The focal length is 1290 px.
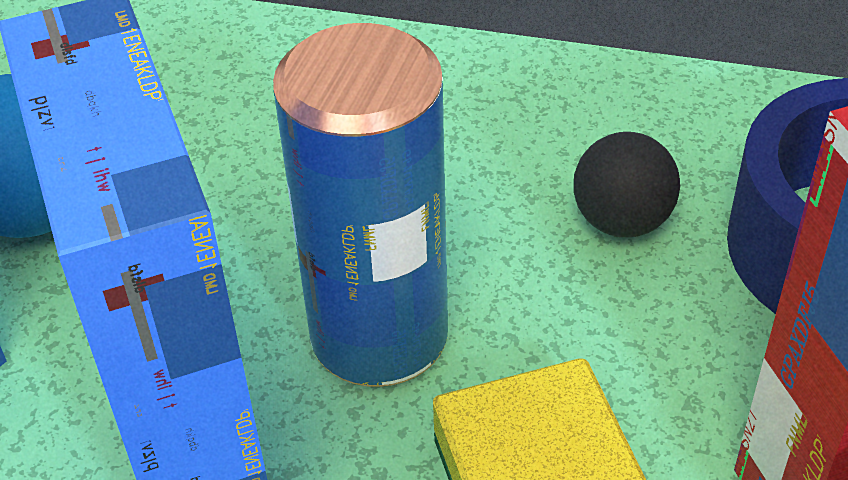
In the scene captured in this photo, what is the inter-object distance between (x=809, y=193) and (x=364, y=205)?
0.446 feet

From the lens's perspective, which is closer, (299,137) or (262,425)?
(299,137)

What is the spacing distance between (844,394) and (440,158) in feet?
0.473

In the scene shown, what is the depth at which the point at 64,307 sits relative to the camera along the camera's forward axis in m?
0.513

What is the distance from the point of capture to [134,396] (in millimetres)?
339

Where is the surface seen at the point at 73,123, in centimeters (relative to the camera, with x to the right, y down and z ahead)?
(-8.9, -2.9, 32.5)

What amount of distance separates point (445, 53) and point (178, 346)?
31.6 cm

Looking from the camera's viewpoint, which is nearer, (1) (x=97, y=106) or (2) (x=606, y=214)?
(1) (x=97, y=106)

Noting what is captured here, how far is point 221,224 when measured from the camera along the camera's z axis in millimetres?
543

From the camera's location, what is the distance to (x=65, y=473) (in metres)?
0.460

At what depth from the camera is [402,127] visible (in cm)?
38.9

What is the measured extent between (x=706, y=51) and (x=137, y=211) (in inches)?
56.20

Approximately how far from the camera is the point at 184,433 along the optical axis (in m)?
0.357

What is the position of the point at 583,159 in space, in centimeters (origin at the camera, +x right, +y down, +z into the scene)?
(6.4, -3.2, 51.6)

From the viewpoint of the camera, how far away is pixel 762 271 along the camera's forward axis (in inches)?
19.51

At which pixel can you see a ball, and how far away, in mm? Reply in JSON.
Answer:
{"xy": [626, 184], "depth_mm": 500}

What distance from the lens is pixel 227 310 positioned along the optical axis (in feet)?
1.079
